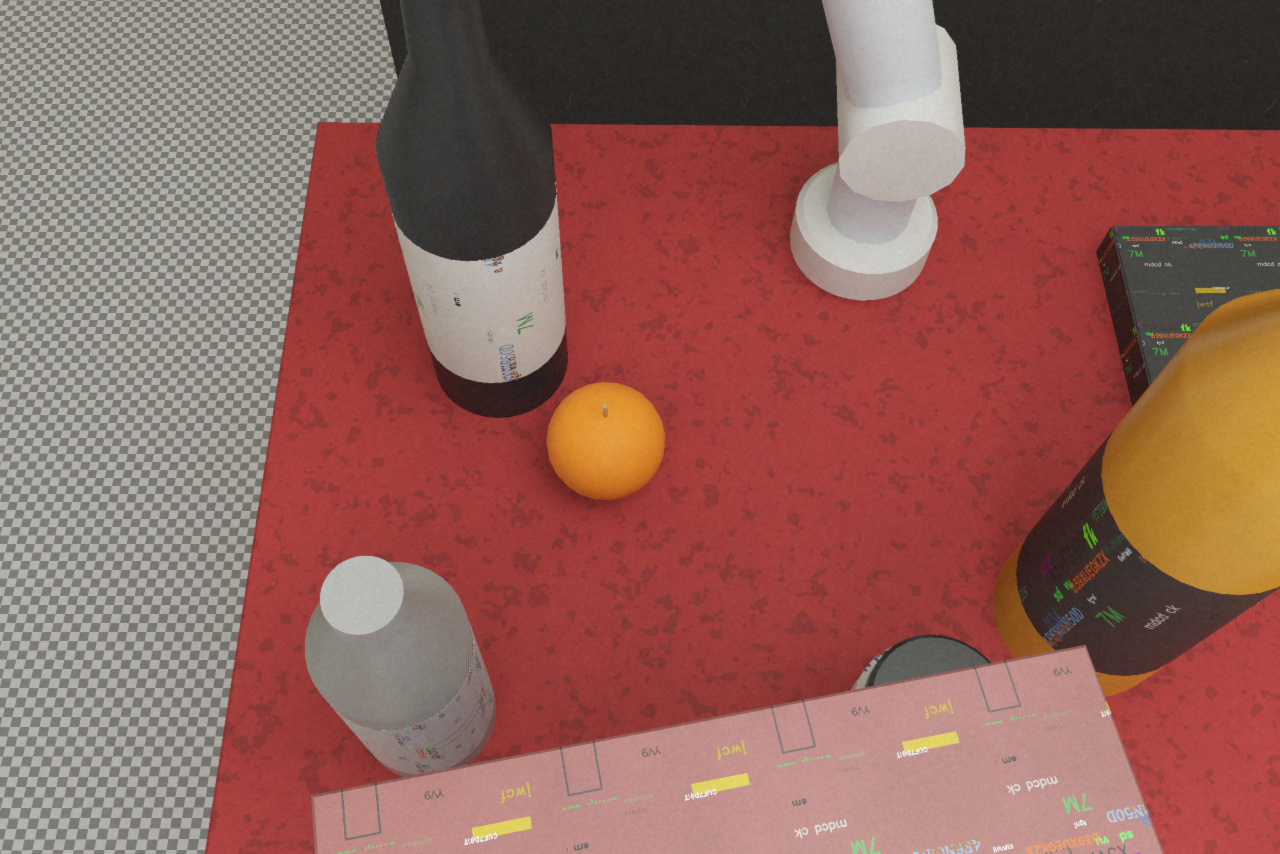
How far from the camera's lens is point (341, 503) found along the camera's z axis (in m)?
0.636

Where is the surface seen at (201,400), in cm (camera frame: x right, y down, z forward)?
(-54.3, -3.3, 147.2)

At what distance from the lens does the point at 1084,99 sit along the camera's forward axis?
110.9cm

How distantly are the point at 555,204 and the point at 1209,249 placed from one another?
1.304 ft

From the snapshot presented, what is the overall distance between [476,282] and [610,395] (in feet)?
0.328

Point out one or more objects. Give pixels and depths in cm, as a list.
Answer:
- bottle [401, 665]: 45.0 cm

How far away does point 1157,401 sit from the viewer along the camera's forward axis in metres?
0.432

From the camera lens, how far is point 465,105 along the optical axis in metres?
0.467

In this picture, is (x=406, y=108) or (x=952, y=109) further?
(x=952, y=109)

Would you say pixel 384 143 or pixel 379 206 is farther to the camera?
pixel 379 206

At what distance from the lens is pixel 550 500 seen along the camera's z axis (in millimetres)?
639

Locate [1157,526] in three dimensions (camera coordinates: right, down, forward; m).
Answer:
(0.194, 0.037, 0.445)

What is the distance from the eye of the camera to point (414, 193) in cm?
49.5

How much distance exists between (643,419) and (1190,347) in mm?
269

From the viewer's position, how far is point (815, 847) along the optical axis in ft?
0.919

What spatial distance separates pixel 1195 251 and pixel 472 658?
48.1 cm

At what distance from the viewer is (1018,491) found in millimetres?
646

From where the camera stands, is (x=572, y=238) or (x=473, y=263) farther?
(x=572, y=238)
